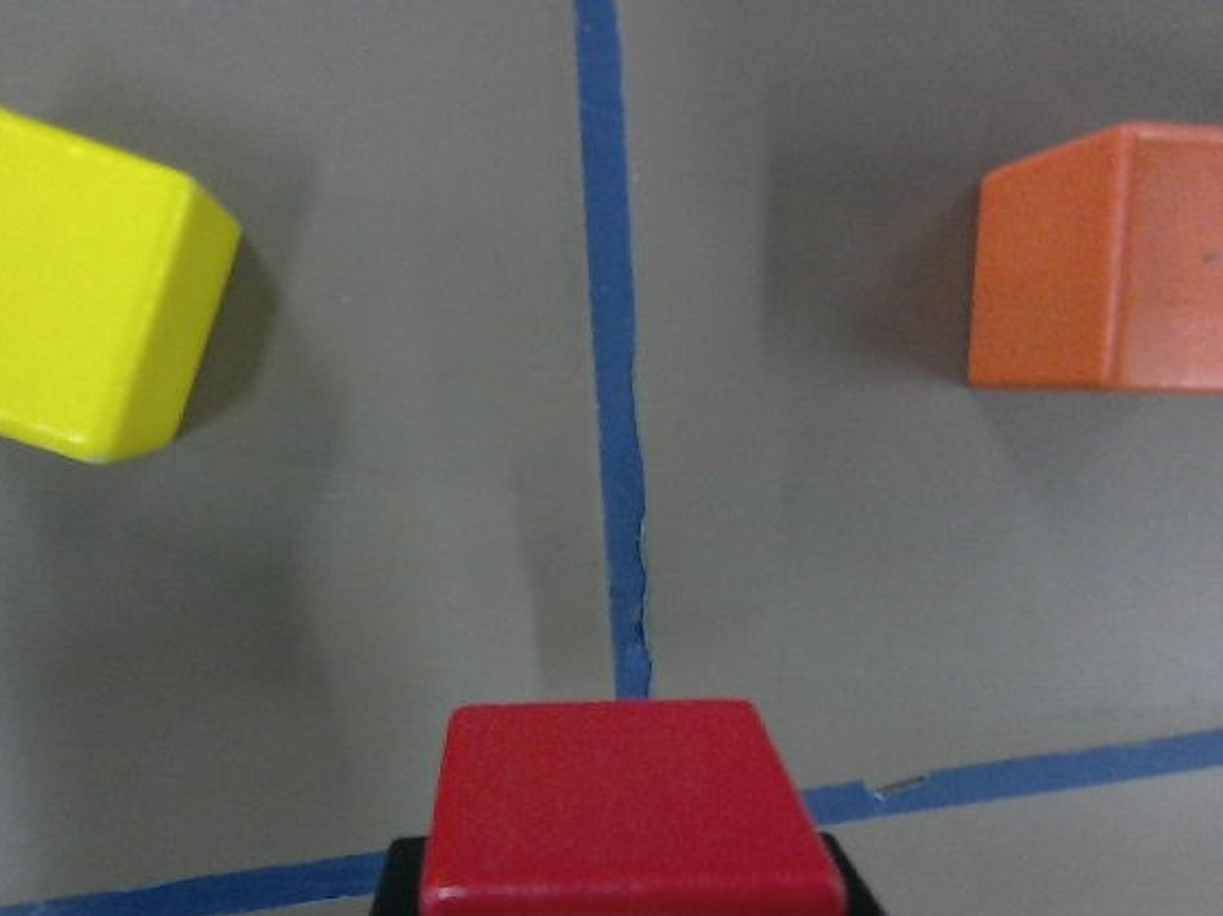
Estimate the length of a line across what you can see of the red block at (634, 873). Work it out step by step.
True size ~ 5.0 cm
Endpoints: (426, 873), (838, 873)
Size in pixels = 838 - 426 = 412 px
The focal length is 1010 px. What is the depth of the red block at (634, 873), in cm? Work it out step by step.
Depth = focal length * true size / size in pixels = 1010 * 5.0 / 412 = 12.3 cm
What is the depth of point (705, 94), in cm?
21.8
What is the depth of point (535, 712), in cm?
15.9
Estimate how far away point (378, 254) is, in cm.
21.4
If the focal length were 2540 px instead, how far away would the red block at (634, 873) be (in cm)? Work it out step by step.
Depth = focal length * true size / size in pixels = 2540 * 5.0 / 412 = 30.8 cm
